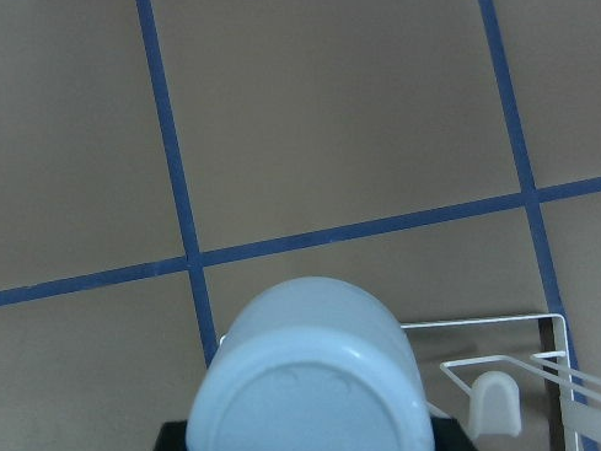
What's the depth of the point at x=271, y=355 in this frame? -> ~0.133 m.
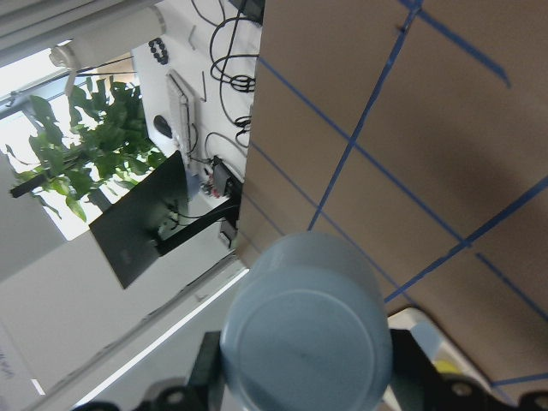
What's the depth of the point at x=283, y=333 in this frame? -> ~0.141 m.
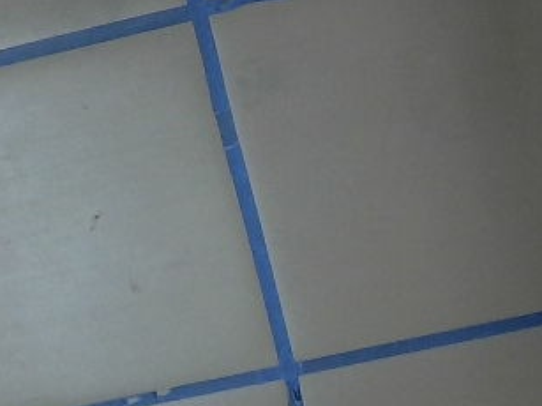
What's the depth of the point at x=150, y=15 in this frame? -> ~0.476 m.
